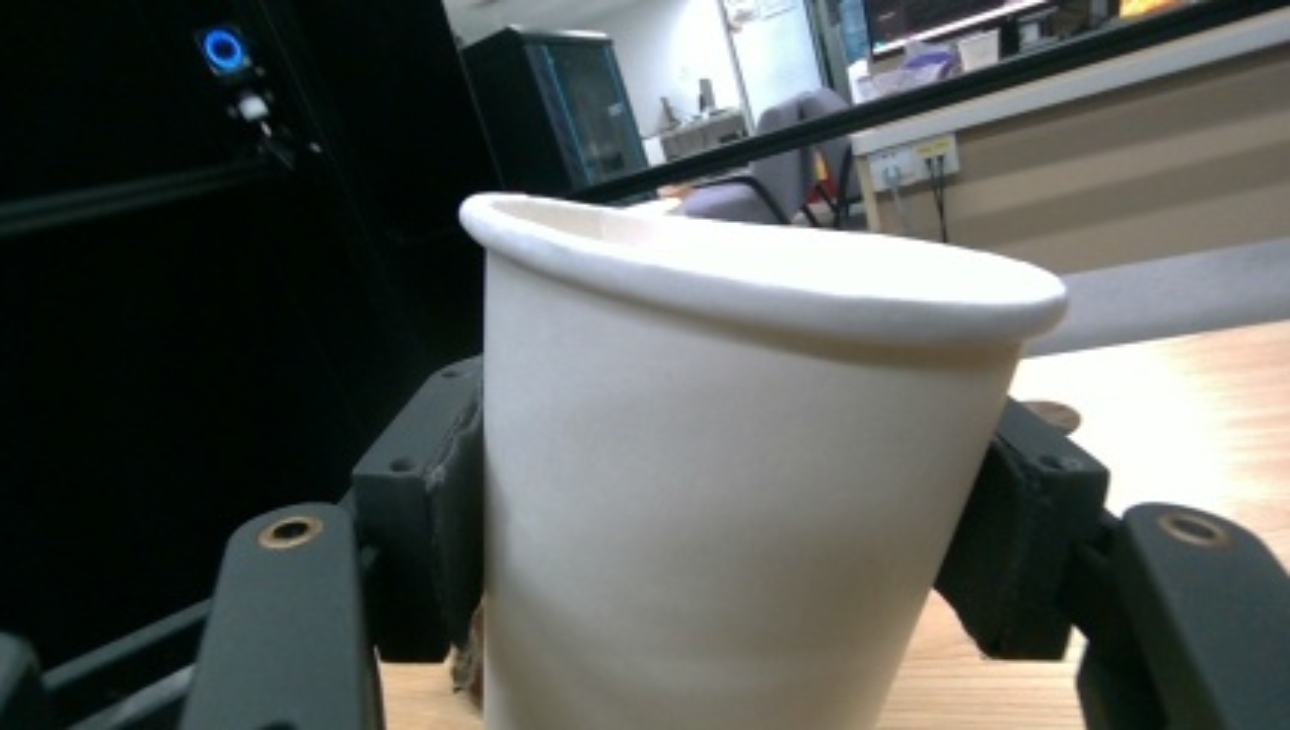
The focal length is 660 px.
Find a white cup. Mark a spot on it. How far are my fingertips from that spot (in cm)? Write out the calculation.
Where the fingertips would meet: at (695, 403), depth ≈ 11.2 cm
White cup: at (749, 372), depth ≈ 5.5 cm
Forward = object depth - fingertip depth = 5.5 - 11.2 = -5.7 cm
Right of the fingertips ≈ 0.0 cm
Down from the fingertips ≈ -0.6 cm
Distance = √(forward² + right² + down²) = √((-5.7)² + 0.0² + (-0.6)²) = 5.7 cm
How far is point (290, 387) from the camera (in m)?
1.31
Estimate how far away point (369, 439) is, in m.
1.45
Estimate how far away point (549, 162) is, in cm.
145.4
